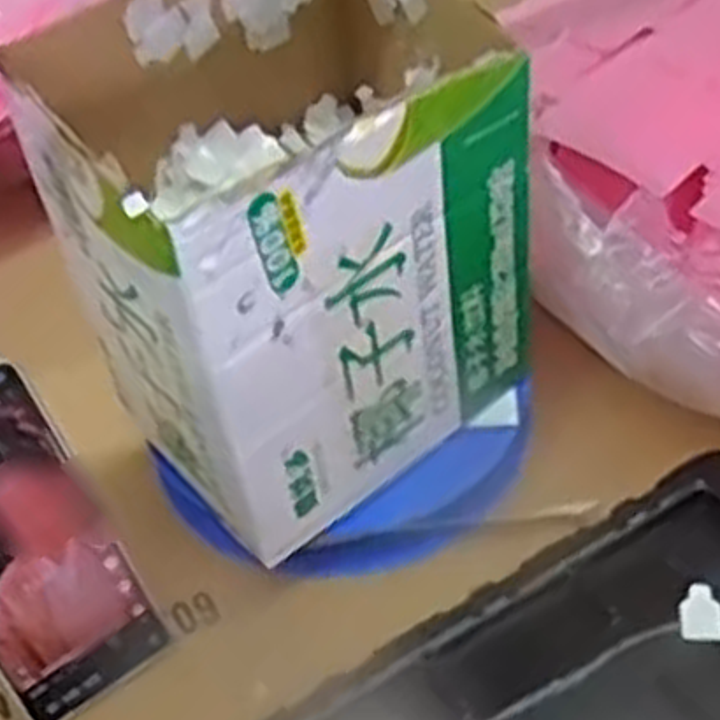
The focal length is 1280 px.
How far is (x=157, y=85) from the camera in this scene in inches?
23.74

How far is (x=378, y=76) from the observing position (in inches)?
25.68

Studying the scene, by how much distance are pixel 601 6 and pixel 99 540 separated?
0.405 m

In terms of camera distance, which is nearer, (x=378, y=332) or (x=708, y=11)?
(x=378, y=332)

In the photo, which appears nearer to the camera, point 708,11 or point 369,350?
point 369,350

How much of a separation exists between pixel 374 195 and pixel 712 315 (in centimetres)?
15.9

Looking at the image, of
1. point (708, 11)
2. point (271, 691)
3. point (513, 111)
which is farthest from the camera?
point (708, 11)

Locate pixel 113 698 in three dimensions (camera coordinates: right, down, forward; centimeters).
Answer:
(-11.5, 15.8, 59.6)

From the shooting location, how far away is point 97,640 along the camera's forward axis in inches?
23.57

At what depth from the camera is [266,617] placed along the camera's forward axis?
0.633m

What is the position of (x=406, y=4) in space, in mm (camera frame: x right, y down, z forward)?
(22, -160, 603)

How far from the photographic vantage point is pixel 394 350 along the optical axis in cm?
59.3

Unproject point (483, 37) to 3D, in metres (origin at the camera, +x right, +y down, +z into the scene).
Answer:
(0.053, -0.136, 0.560)

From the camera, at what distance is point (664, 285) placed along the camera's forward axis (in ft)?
1.847

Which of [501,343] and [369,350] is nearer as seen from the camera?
[369,350]

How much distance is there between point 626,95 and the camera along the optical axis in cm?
65.7

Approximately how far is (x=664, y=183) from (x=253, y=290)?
215 mm

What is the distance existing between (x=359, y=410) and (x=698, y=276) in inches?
6.53

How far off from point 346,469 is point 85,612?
13.8 cm

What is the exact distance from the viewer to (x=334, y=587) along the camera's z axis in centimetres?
64.2

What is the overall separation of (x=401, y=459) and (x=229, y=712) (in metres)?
0.148

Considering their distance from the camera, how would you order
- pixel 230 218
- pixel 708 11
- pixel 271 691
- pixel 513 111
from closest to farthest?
1. pixel 230 218
2. pixel 513 111
3. pixel 271 691
4. pixel 708 11

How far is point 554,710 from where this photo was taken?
0.535 metres
